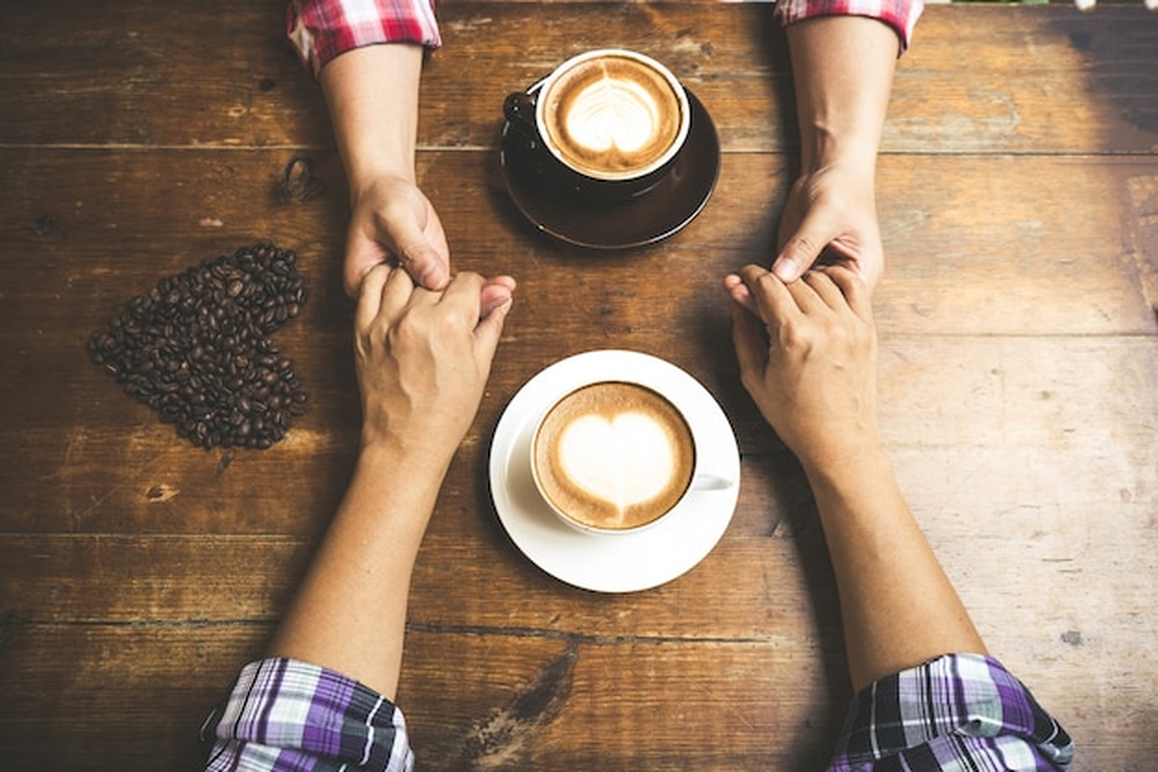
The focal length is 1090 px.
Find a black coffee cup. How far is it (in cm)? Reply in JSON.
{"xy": [602, 124], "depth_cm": 71.4}
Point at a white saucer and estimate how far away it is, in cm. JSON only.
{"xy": [615, 548], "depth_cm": 65.9}
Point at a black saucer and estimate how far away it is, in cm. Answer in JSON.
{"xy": [618, 215], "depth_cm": 72.9}
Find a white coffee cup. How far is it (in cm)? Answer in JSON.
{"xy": [616, 458], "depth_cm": 64.5}
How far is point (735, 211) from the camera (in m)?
0.761
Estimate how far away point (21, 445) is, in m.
0.711
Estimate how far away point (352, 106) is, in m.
0.742
